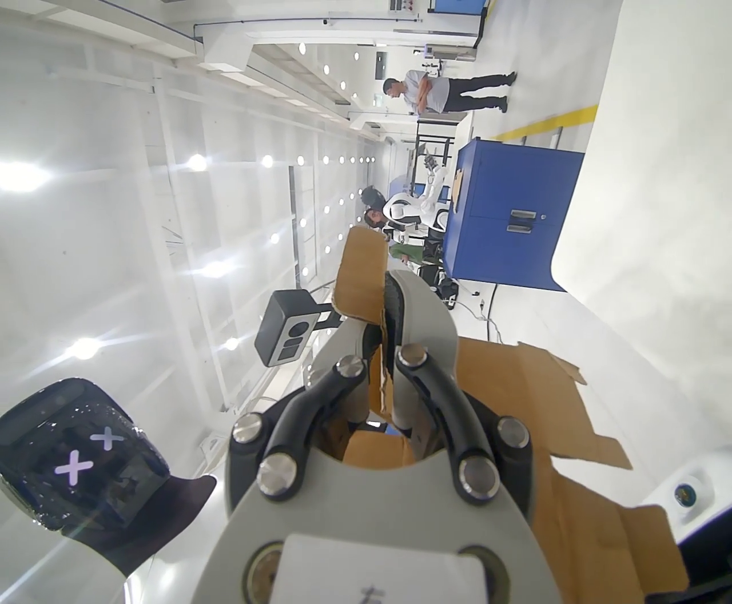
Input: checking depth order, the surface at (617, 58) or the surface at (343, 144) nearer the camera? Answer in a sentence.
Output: Of the surface at (617, 58) and the surface at (343, 144), the one in front from the camera's view is the surface at (617, 58).
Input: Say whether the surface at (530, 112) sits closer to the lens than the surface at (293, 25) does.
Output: Yes
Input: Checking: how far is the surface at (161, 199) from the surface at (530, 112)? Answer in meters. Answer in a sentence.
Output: The direct distance between the surface at (161, 199) and the surface at (530, 112) works out to 4.09m.
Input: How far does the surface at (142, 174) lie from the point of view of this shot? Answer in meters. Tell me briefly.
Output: The surface at (142, 174) appears at a camera distance of 2.89m.
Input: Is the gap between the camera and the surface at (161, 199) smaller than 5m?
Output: Yes
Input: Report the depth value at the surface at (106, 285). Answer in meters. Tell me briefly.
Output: The camera is separated from the surface at (106, 285) by 2.61m.
